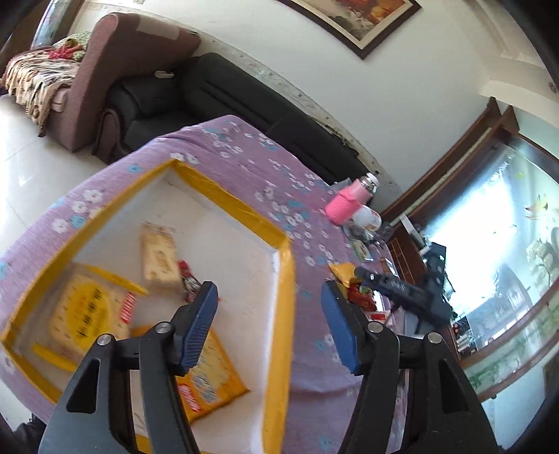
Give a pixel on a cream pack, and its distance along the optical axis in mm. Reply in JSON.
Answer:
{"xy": [159, 258], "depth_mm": 193}

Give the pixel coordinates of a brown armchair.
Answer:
[115, 70]

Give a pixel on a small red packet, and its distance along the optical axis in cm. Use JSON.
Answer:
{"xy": [188, 283], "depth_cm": 20.3}

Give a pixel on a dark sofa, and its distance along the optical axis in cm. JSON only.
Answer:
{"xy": [209, 94], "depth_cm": 126.5}

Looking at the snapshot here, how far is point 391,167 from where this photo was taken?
5.664 feet

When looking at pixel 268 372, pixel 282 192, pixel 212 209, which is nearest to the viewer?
pixel 268 372

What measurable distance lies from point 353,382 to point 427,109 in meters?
2.11

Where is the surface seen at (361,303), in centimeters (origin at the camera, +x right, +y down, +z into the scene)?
(18.6, 15.1, 39.0)

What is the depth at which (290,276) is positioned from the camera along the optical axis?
282 millimetres

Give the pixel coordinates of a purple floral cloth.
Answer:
(244,163)

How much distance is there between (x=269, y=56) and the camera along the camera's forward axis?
50.86 inches

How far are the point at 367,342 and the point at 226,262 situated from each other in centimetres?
22.7

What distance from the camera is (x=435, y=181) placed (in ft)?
4.66

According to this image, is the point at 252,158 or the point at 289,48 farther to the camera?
the point at 289,48

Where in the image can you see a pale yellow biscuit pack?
[83, 310]

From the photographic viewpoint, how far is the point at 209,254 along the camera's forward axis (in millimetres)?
265

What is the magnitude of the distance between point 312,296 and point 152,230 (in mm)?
273

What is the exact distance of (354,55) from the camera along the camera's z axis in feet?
3.92

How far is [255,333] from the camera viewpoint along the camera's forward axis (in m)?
0.23

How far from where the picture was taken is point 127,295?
14.6cm

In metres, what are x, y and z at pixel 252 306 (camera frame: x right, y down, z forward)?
(-0.021, 0.096, 0.257)

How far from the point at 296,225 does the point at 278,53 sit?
158.8 centimetres

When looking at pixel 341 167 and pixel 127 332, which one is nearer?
pixel 127 332
